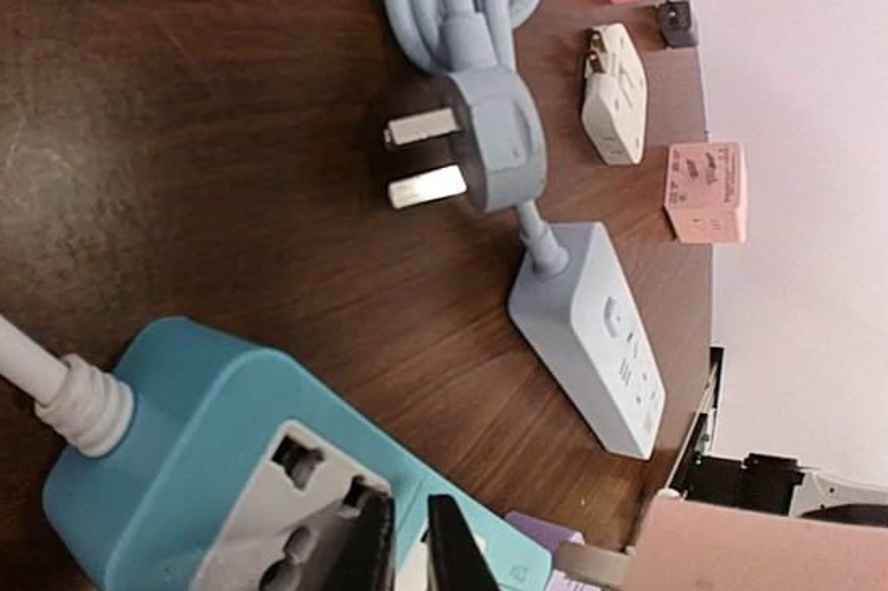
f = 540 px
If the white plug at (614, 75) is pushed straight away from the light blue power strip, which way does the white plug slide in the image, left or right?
right
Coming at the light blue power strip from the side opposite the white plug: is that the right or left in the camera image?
left
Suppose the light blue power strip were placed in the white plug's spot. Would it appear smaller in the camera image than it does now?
yes
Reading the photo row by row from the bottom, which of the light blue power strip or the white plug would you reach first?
the light blue power strip
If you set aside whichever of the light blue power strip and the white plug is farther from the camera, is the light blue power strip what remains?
yes
